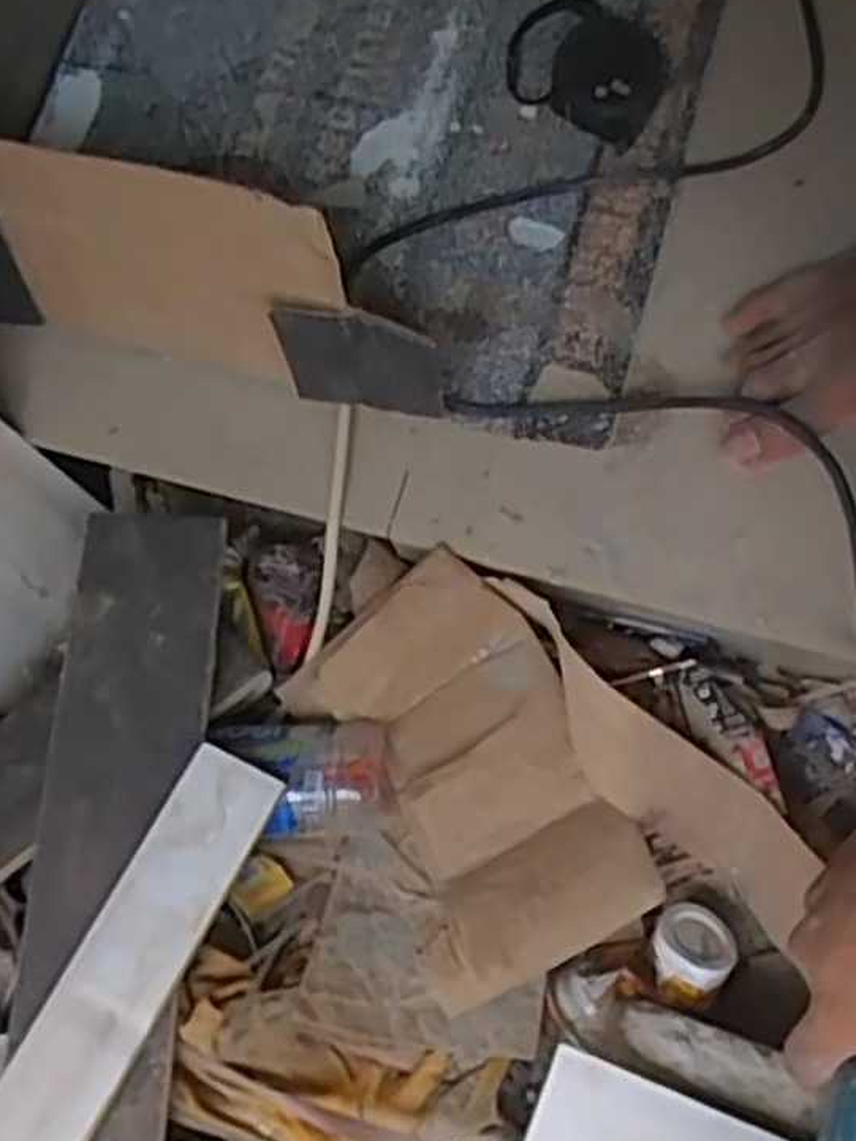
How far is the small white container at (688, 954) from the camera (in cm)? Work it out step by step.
Edges: (694, 901), (694, 1009)
Actual span ≈ 5.4 cm
Span in pixels = 1009 − 901 = 108 px
Focal length ≈ 1100 px
Depth = focal length × actual span ÷ span in pixels = 1100 × 5.4 ÷ 108 = 55.0 cm
